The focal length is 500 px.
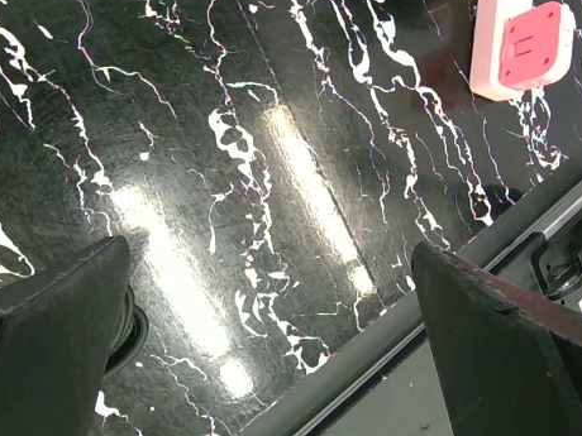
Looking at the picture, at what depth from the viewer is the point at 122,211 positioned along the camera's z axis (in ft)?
1.02

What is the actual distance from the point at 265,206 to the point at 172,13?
148mm

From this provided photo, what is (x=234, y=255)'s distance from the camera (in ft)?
1.13

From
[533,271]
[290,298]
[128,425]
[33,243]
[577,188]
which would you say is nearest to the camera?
[33,243]

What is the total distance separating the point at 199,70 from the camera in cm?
33.3

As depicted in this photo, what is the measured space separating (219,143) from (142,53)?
0.255 feet

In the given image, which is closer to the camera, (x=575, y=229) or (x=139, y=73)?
(x=139, y=73)

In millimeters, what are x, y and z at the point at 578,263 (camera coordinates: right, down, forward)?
(288, 45, 501)

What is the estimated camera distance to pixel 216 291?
0.34 meters

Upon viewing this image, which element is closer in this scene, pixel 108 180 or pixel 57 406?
pixel 57 406

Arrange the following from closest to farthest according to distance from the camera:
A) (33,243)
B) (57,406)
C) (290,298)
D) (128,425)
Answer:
(57,406) → (33,243) → (128,425) → (290,298)

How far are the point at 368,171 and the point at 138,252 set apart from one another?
0.622 ft

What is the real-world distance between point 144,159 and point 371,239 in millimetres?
187

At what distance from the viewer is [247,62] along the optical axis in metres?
0.35

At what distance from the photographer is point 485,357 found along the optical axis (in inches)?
4.03

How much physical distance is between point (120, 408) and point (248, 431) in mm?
93

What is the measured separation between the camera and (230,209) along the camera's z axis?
0.34 metres

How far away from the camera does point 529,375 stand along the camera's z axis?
0.09 metres

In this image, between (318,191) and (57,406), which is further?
(318,191)

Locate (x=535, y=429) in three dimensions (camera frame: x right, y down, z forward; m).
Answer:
(0.040, 0.035, 0.084)

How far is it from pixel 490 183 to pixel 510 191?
0.03 meters

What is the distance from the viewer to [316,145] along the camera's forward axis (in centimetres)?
37.6

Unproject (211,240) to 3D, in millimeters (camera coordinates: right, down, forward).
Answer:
(-54, 15, 337)
